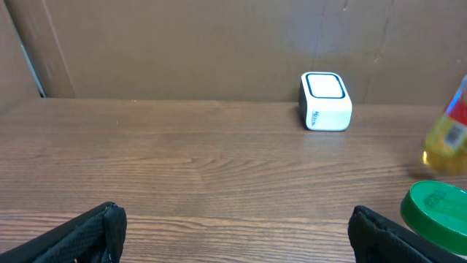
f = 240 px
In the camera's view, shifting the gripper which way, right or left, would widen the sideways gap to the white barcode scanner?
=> Left
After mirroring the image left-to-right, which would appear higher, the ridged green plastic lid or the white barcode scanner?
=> The white barcode scanner
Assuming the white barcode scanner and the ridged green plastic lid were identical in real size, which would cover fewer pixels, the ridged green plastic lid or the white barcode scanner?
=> The white barcode scanner
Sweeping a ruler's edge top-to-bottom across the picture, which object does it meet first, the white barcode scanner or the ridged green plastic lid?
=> The white barcode scanner
